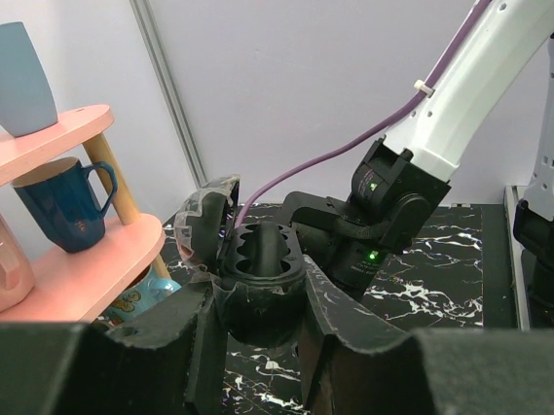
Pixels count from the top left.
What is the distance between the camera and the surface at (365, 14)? Close to 700 mm.
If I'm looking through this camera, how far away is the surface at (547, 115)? 389 mm from the camera.
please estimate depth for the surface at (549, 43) About 365 mm from the camera.
